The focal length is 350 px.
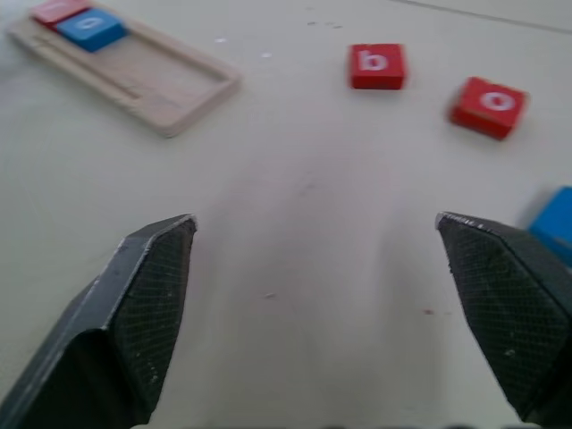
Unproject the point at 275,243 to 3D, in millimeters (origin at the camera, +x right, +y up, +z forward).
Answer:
(-2, -12, 142)

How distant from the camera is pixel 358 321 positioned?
0.398ft

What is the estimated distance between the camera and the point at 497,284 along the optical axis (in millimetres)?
72

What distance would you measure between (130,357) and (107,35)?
236mm

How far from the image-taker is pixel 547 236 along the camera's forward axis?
0.130 metres

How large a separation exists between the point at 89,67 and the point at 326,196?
0.571 feet

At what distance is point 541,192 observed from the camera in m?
0.152

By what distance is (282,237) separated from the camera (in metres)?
0.144

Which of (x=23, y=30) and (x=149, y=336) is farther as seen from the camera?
(x=23, y=30)

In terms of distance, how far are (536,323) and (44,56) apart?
0.935 ft

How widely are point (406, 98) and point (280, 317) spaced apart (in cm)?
14.0

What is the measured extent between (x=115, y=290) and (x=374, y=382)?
0.083 meters

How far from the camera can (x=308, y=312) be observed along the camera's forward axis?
125mm

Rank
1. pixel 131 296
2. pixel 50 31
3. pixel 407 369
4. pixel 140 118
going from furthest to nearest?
pixel 50 31
pixel 140 118
pixel 407 369
pixel 131 296

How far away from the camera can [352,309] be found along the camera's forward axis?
125 millimetres

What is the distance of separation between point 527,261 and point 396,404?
0.060 metres

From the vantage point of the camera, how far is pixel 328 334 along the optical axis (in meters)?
0.120

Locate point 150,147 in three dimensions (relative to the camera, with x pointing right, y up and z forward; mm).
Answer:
(-66, 34, 178)

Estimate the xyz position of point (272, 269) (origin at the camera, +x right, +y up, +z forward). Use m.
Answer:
(-0.004, -0.021, 0.135)

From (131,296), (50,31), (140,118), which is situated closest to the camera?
(131,296)

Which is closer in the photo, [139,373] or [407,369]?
[139,373]

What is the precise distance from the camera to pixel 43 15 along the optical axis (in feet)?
0.767

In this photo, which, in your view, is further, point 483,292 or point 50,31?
point 50,31
